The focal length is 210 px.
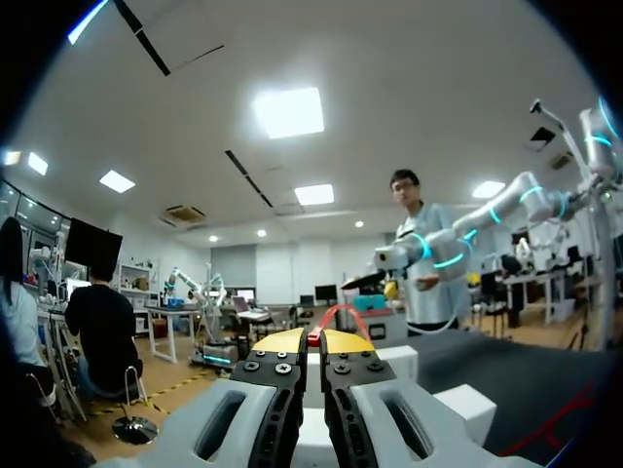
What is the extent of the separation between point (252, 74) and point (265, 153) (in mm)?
1135

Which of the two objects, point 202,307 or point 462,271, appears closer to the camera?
point 462,271

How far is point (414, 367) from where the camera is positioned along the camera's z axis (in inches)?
11.08

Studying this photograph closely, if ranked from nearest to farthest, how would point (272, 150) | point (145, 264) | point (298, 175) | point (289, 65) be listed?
point (289, 65) → point (272, 150) → point (298, 175) → point (145, 264)

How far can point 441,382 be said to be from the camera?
0.305 meters

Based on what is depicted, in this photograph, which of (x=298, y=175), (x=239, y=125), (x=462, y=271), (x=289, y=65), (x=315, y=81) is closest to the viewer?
(x=462, y=271)

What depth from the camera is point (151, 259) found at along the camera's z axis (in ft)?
11.928

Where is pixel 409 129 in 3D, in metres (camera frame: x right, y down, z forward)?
(1.081, -1.295, 1.964)

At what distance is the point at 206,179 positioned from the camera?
2.658 metres

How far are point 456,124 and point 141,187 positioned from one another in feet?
15.109

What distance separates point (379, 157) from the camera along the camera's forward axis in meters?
2.522

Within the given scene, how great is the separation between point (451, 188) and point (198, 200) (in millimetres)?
4718

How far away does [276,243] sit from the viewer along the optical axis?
17.430 feet

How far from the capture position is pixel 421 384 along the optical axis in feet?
1.072

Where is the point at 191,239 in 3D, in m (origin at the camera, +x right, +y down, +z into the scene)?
(-3.223, -0.043, 4.650)

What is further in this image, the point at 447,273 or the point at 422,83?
the point at 422,83

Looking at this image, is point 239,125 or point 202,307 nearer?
point 239,125

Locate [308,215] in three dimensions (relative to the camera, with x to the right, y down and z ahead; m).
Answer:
(-0.159, -0.501, 4.116)

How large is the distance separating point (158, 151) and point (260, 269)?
3.868m

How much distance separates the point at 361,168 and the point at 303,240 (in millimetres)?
2861

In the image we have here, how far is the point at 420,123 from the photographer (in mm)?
1844

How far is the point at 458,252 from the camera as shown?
53.7 cm

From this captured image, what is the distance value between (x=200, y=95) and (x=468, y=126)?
2.948m
